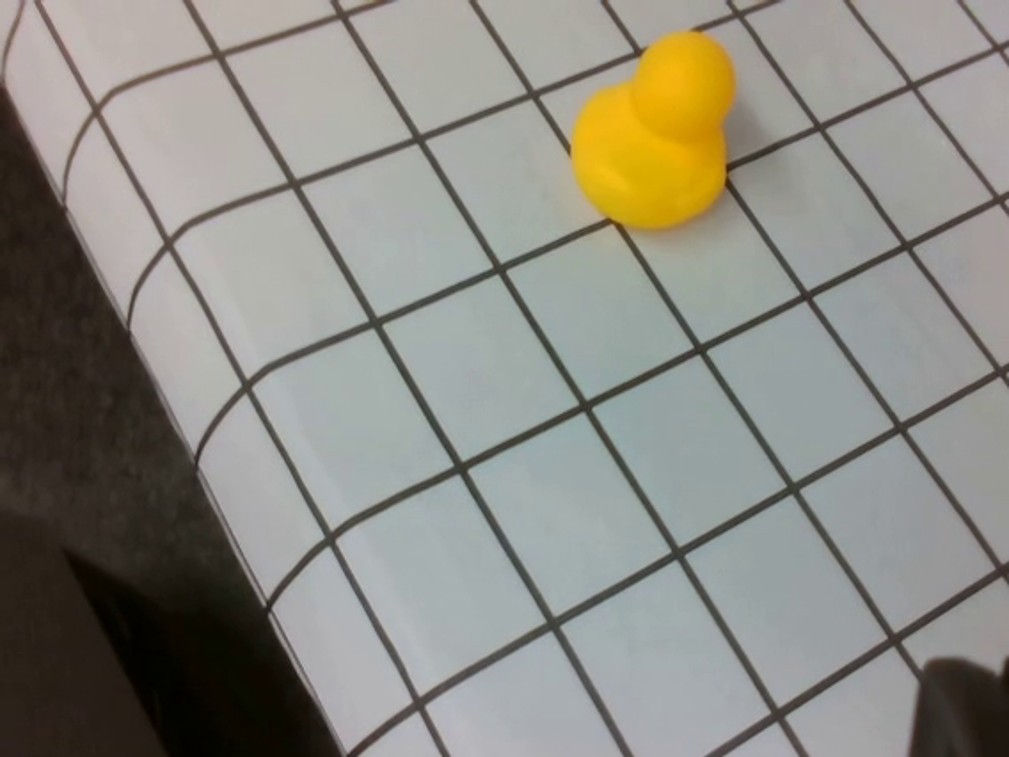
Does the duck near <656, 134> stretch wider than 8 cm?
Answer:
no
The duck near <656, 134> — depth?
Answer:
305 mm
